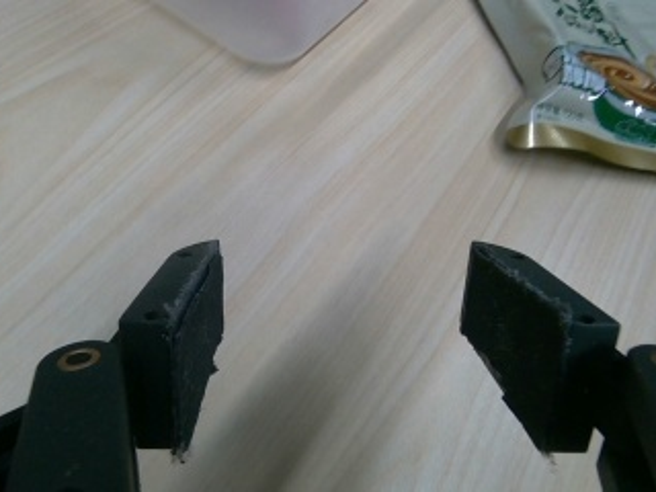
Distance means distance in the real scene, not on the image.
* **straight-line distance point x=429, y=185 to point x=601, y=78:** 9.2 centimetres.
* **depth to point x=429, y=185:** 18.4 centimetres.
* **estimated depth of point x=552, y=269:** 17.6 centimetres.
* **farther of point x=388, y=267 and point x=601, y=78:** Point x=601, y=78.
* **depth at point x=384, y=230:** 17.0 centimetres.
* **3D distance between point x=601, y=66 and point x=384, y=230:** 13.3 centimetres.
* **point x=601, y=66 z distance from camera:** 20.7 centimetres.
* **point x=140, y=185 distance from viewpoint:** 16.0 centimetres.
